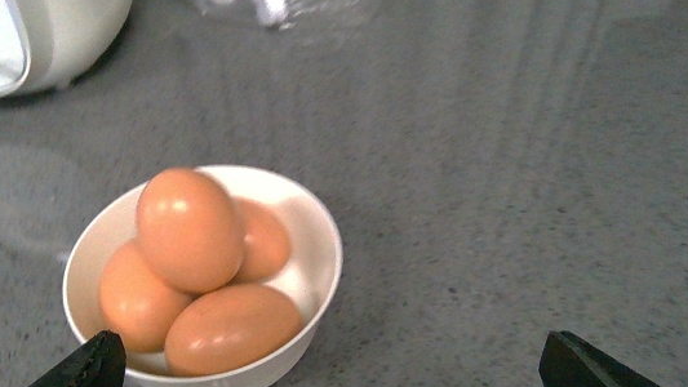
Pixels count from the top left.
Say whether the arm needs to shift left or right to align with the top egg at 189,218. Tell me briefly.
It's left for the top egg at 189,218.
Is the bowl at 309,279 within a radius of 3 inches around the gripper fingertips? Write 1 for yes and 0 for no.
0
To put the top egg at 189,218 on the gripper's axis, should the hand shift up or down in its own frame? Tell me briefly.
It's down.
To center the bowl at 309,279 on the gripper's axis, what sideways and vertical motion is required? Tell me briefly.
Move 0.2 inches to the right and 2.8 inches down.
